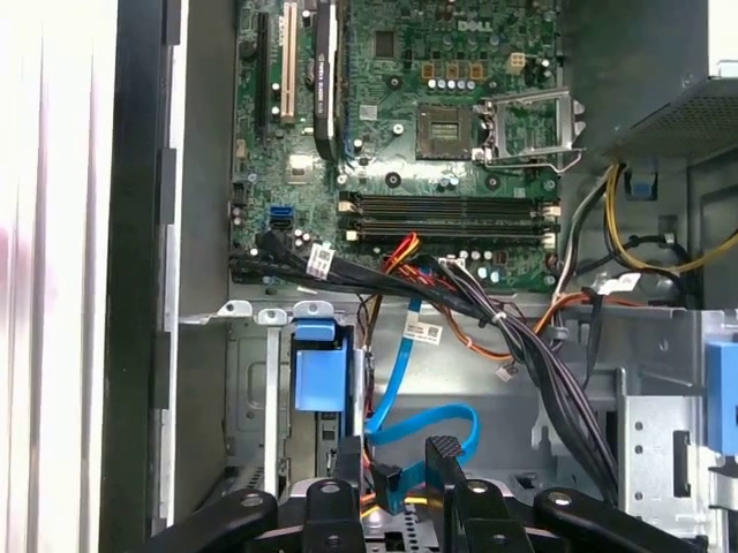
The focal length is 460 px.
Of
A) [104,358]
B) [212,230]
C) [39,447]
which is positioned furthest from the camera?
[39,447]

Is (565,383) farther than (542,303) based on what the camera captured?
No

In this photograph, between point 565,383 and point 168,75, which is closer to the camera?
point 168,75

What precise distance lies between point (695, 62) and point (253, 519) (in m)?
0.265

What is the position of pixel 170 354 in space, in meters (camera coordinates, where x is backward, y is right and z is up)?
(-0.188, -0.081, -0.030)

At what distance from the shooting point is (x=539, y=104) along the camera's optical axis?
13.66 inches

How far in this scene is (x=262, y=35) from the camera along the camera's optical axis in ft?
1.115

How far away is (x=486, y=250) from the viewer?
33.9 cm

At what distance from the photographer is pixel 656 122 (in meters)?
0.259

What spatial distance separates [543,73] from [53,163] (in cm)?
38.9

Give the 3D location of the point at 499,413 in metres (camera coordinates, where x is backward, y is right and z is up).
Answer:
(-0.356, 0.104, -0.103)

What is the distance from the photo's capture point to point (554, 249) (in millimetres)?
345

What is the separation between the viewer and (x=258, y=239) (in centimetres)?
30.8

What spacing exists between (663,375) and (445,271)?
130 mm

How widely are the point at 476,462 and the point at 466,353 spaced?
0.086m

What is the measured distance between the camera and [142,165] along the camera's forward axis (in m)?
0.184

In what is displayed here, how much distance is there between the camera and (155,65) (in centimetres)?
18.5

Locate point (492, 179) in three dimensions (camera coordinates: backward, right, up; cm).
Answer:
(-34.5, 9.6, 7.7)

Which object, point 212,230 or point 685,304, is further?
point 685,304

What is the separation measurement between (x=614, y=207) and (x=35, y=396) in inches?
18.80

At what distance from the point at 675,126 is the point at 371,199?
192 millimetres

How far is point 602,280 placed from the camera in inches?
13.81

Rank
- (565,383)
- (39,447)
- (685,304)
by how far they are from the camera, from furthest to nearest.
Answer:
(39,447) → (685,304) → (565,383)
